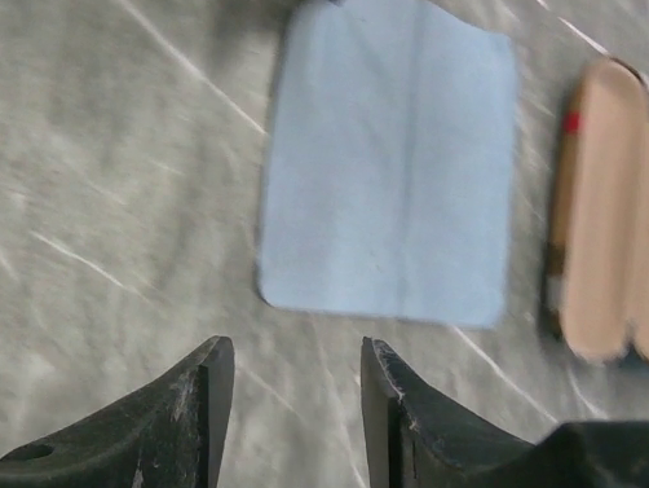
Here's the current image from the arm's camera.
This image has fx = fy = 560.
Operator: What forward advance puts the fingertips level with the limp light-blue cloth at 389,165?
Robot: roughly 112mm
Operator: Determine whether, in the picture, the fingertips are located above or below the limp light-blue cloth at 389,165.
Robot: below
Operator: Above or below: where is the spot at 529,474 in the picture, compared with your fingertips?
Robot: below
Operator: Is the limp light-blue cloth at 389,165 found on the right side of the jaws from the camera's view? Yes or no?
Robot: yes
